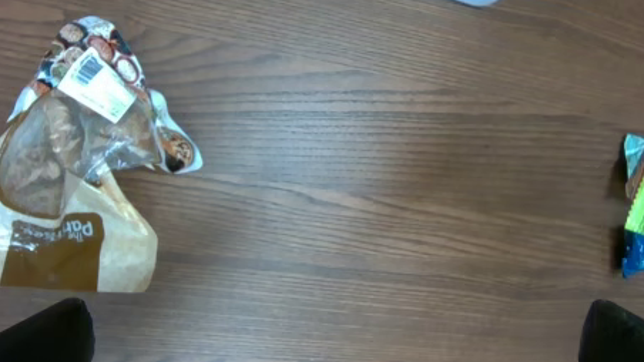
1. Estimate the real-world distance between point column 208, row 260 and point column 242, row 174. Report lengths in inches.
about 3.2 in
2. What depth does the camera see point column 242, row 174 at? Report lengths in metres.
about 0.425 m
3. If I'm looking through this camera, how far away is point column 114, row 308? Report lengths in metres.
about 0.401 m
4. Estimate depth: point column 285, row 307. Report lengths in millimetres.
about 437 mm
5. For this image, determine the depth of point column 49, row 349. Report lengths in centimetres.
about 8.3 cm
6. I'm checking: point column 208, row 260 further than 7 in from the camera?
yes
